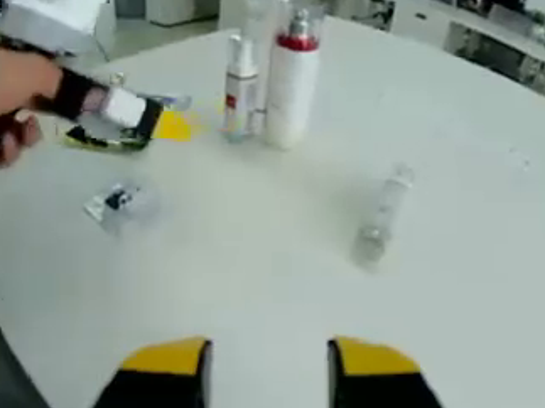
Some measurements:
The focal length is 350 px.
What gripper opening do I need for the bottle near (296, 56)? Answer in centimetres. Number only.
5.1
